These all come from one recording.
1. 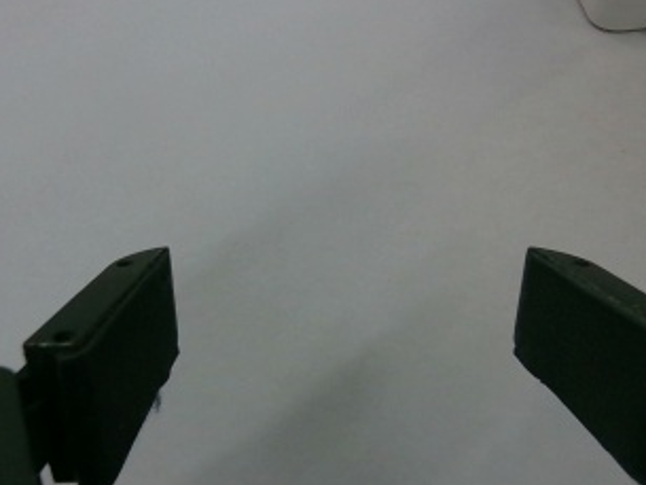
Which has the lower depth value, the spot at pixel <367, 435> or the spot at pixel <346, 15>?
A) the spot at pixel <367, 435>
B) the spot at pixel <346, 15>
A)
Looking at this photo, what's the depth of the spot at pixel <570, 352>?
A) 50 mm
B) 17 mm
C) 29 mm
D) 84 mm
D)
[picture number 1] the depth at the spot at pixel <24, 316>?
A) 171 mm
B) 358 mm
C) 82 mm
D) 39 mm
A)
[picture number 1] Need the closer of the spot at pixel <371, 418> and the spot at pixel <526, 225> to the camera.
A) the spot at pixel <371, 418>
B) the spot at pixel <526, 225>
A)
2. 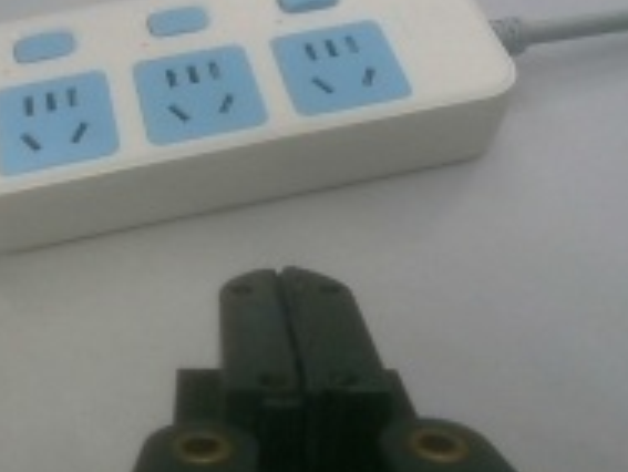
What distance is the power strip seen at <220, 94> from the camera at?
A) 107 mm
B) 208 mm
B)
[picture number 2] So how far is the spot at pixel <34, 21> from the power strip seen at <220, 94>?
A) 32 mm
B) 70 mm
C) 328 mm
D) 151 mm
B)
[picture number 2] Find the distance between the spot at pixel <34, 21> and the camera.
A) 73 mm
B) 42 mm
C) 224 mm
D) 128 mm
C)
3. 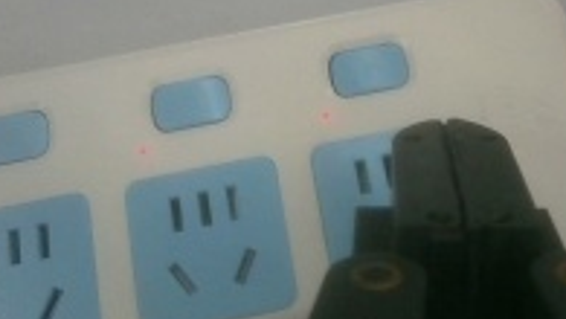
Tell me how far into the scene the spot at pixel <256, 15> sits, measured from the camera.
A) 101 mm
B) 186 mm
B)
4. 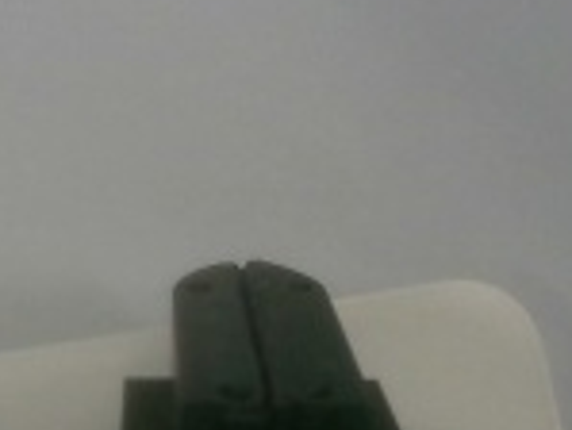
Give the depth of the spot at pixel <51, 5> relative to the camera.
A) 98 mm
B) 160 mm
B)
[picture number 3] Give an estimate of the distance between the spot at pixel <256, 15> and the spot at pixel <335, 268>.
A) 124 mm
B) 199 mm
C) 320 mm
A)
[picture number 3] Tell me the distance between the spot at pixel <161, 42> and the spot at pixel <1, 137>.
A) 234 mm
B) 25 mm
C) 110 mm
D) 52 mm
D)
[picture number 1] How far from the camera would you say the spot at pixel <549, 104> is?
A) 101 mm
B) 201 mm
B)
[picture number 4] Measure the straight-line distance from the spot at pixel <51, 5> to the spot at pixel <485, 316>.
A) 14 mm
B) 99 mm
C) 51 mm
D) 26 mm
B)
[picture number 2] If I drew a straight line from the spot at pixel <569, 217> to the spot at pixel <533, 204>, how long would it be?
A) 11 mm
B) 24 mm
A)
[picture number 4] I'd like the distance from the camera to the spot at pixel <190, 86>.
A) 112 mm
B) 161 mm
B)
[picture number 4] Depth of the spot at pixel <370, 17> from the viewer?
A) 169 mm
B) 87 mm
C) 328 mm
A)
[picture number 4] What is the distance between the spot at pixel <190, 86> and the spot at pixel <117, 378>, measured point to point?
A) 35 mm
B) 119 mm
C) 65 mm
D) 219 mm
C)
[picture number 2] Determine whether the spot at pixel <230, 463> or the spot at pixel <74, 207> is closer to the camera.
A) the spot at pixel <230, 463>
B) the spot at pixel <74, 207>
A)
